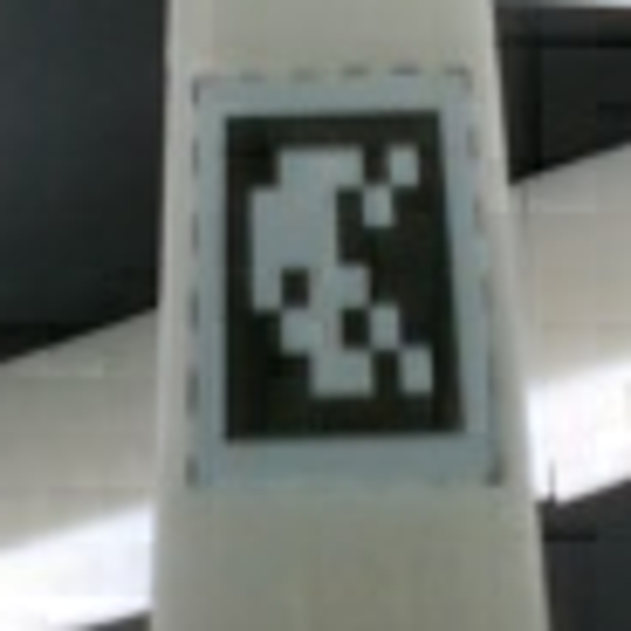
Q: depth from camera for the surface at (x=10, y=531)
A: 8.8 in
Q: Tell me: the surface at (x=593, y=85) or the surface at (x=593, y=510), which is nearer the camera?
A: The surface at (x=593, y=85)
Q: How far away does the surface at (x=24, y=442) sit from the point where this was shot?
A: 9.1 in
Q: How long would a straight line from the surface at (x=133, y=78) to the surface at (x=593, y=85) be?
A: 3.4 in
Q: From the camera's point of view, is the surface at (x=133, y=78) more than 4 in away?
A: Yep
